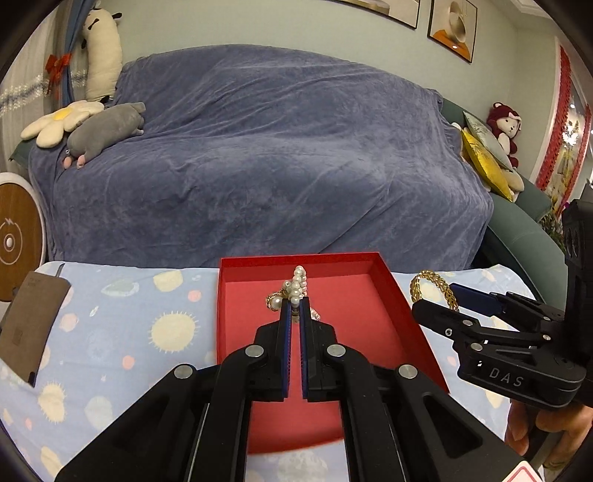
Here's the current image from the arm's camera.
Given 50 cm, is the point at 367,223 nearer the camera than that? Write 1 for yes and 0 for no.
0
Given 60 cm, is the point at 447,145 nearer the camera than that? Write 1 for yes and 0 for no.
0
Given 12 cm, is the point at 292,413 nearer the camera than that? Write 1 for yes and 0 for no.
0
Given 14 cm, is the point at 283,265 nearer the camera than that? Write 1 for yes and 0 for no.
0
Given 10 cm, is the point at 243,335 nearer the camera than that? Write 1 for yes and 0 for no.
0
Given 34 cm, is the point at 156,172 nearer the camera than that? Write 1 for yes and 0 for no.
0
